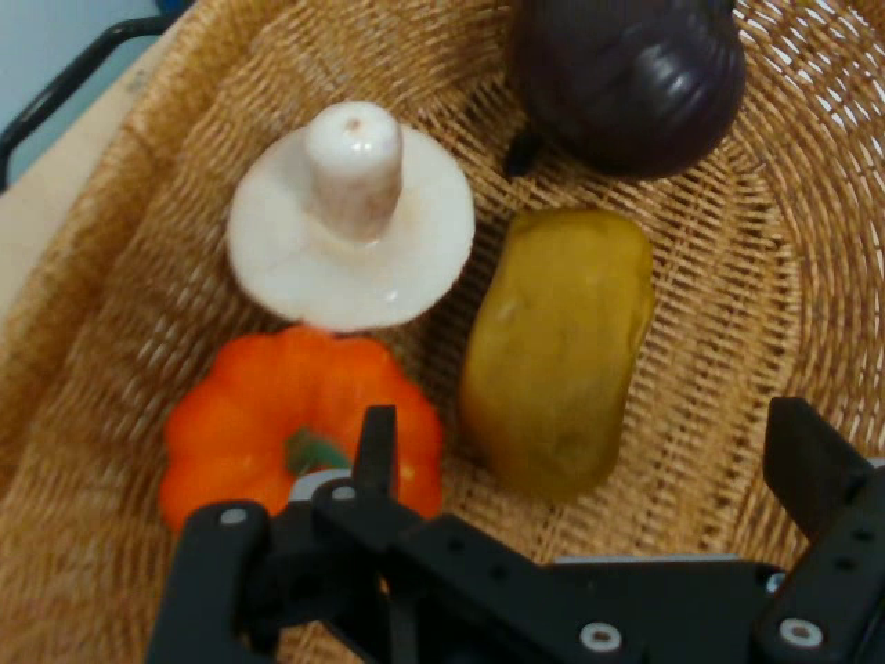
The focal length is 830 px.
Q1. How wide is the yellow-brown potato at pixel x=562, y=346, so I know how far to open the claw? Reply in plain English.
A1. That'd be about 4.8 centimetres.

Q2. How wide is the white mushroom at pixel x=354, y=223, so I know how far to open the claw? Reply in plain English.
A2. That'd be about 7.8 centimetres.

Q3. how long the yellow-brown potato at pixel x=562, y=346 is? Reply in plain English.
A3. 9.1 centimetres.

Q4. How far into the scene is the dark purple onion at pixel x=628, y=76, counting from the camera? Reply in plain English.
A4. Depth: 24.3 centimetres.

